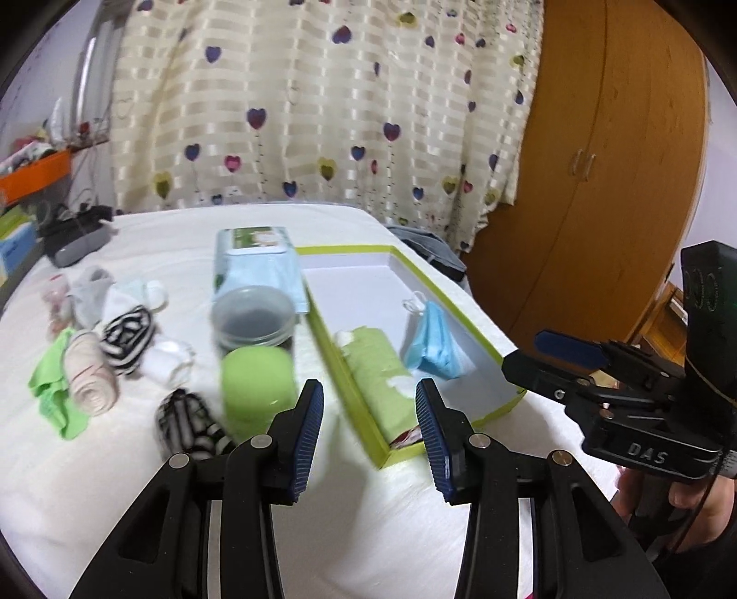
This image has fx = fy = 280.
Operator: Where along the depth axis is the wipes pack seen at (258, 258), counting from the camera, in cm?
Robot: 25.4 centimeters.
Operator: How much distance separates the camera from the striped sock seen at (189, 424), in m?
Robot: 0.139 meters.
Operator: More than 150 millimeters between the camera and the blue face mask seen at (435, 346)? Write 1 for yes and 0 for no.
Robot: 1
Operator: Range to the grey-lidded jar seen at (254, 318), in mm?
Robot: 203 millimeters.
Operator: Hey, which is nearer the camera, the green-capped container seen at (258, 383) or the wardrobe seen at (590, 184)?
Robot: The green-capped container.
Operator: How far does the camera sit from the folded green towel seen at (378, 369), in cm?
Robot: 21.0 centimeters.
